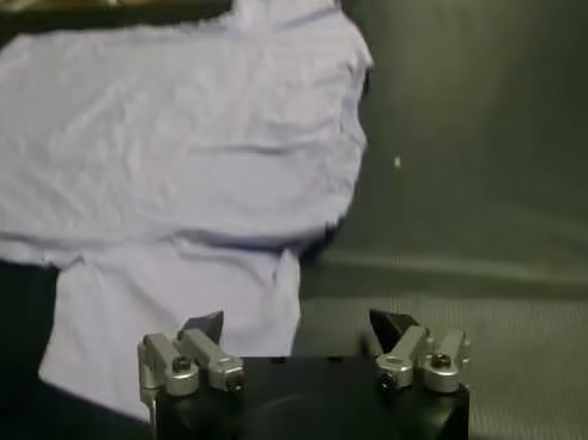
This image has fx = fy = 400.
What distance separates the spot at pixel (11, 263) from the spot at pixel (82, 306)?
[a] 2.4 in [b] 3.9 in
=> b
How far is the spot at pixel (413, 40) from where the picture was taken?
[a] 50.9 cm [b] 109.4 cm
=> a
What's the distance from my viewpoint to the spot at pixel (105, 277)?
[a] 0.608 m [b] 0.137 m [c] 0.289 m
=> c
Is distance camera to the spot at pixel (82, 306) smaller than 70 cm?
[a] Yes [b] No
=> a
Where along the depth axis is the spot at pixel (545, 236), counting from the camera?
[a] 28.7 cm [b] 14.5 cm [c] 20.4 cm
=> a
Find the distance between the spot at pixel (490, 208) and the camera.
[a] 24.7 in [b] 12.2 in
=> b
